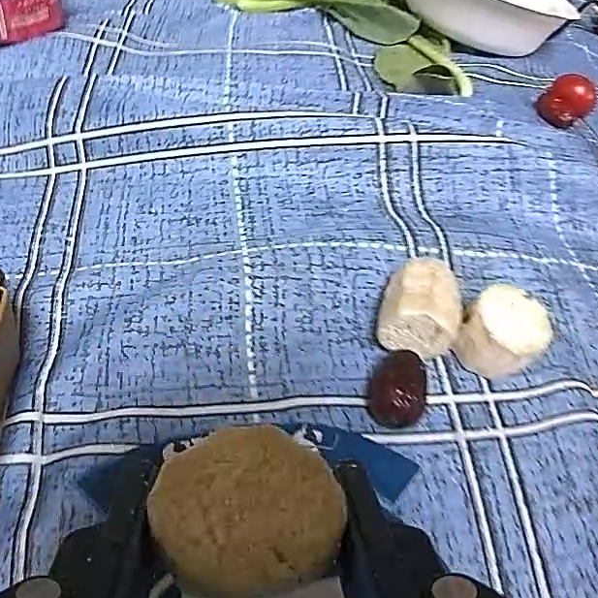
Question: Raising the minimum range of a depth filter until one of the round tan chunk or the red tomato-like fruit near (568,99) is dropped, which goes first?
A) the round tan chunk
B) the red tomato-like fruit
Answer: A

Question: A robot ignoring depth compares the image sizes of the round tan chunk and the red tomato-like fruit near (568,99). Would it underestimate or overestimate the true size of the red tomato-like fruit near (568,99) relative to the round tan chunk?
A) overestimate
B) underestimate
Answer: B

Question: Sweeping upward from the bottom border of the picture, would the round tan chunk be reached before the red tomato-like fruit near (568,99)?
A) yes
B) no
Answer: A

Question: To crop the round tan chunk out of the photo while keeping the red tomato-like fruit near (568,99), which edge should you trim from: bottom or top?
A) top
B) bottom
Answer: B

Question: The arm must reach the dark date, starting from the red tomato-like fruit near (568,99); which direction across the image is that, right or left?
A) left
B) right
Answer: A

